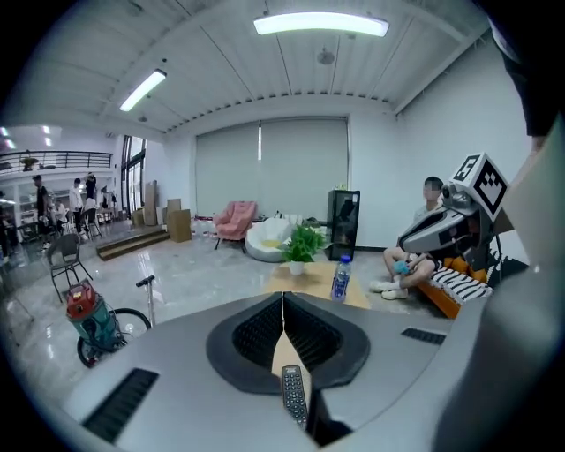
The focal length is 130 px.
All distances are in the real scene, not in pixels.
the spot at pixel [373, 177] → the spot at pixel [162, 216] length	505 cm.
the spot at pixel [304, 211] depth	255 cm.
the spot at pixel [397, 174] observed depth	190 cm.
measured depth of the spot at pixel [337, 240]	187 cm.
